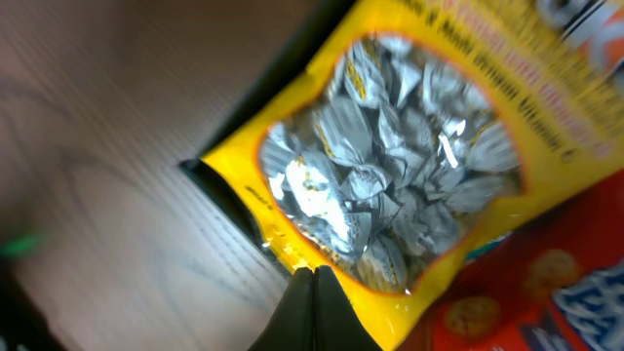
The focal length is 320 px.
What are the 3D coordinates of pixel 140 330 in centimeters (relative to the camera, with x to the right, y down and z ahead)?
(-15.0, 13.9, 27.9)

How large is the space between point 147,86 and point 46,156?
4.96 inches

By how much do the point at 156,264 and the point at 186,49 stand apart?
0.17 m

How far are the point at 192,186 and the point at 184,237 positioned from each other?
0.04 metres

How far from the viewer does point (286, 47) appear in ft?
0.66

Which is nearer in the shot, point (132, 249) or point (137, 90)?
point (137, 90)

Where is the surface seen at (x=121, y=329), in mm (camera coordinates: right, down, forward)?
(-171, 141, 285)

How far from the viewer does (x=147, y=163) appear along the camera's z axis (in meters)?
0.24

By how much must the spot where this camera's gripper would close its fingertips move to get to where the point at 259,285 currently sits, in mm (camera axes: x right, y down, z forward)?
(-37, 49, 142)

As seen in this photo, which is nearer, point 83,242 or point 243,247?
point 243,247

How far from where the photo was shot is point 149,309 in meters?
0.27

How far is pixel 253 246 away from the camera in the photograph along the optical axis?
9.19 inches

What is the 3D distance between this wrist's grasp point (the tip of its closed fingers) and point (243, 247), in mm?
150

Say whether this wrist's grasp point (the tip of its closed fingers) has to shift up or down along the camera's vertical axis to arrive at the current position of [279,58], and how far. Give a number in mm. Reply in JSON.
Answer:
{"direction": "up", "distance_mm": 109}

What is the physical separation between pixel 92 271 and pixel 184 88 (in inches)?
7.56

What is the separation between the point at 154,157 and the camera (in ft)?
0.80

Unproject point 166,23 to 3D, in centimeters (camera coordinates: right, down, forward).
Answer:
(-10.0, -10.5, 22.0)

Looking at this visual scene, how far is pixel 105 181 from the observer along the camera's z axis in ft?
0.85

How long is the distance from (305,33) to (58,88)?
0.693 ft

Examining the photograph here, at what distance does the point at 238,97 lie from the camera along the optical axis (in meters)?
0.21

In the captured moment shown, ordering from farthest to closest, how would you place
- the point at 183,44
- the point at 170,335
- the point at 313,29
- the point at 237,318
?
1. the point at 170,335
2. the point at 237,318
3. the point at 183,44
4. the point at 313,29

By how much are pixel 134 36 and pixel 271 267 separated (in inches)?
7.74

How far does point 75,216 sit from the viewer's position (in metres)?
0.28

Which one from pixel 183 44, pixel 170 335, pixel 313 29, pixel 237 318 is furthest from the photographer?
pixel 170 335

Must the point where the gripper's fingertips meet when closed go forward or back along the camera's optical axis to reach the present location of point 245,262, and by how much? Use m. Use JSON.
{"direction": "forward", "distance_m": 0.142}

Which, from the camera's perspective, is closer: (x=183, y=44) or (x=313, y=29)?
(x=313, y=29)

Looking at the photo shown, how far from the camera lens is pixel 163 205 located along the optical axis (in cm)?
24.8
